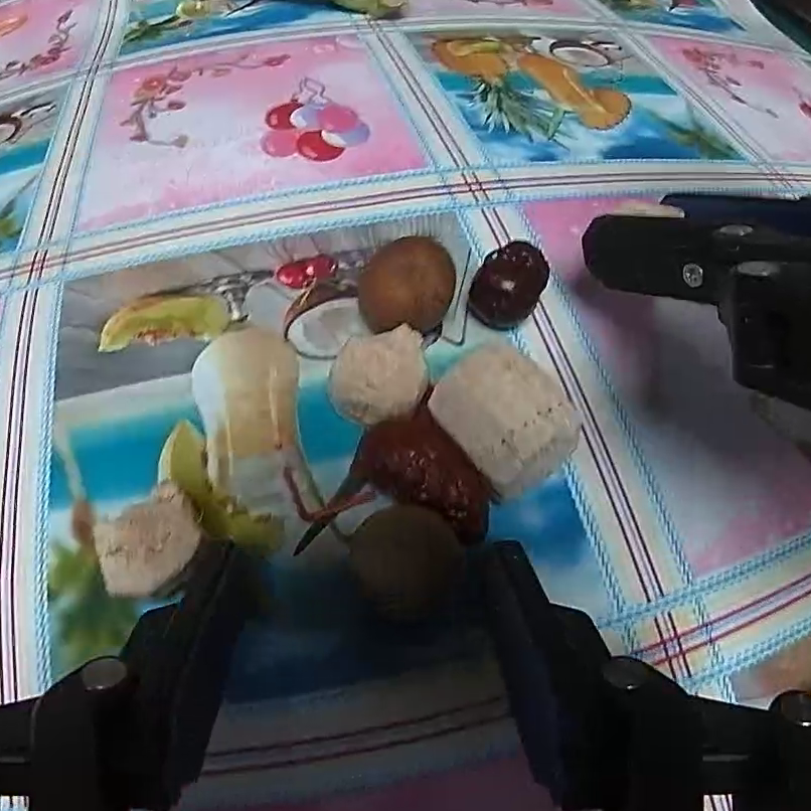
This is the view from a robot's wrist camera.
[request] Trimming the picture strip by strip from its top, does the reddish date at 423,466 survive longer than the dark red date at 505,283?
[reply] Yes
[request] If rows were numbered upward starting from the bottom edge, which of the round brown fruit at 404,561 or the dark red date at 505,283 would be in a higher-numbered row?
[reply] The dark red date
